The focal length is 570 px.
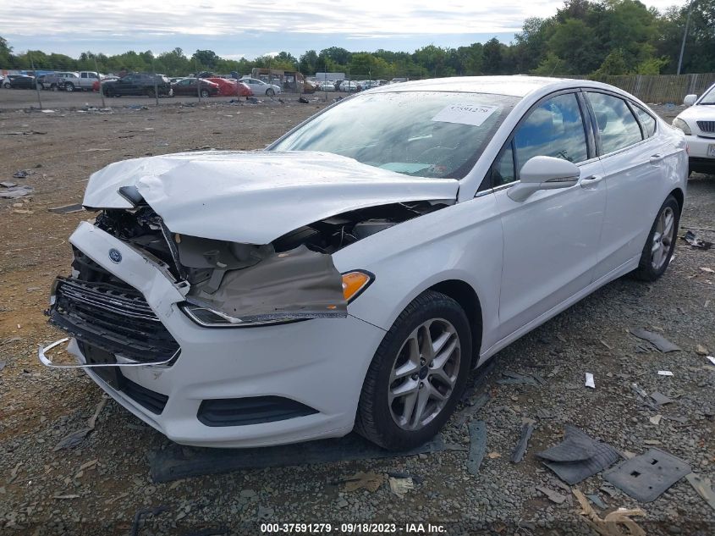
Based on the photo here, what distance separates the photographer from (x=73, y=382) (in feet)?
11.1

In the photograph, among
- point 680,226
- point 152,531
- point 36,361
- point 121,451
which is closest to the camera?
point 152,531

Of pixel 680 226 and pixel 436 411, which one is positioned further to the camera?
pixel 680 226

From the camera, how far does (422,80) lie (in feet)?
14.4

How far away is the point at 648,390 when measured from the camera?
336 centimetres

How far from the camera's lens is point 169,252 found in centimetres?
261

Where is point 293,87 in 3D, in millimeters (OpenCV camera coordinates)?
(-4808, -13474, 42375)

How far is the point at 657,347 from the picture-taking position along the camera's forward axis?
3.89 meters

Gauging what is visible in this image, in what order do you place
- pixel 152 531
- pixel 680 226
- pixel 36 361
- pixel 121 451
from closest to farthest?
pixel 152 531 → pixel 121 451 → pixel 36 361 → pixel 680 226

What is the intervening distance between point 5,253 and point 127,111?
1868cm

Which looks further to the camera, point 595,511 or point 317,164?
point 317,164

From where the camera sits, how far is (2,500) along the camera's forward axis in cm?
246

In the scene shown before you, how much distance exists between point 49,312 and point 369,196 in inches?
66.9

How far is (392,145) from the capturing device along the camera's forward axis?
11.2ft

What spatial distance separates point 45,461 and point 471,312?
221 centimetres

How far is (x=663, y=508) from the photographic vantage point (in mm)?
2447

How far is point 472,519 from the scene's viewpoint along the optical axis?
2371mm

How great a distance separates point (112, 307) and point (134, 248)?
0.95 feet

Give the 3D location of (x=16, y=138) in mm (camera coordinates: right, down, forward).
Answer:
(-8254, -3133, 13719)

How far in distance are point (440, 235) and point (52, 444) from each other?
7.15ft

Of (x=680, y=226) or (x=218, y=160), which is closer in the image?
(x=218, y=160)

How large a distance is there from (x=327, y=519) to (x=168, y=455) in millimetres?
873

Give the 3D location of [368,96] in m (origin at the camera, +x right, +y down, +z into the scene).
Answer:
(0.08, -1.27, 4.21)
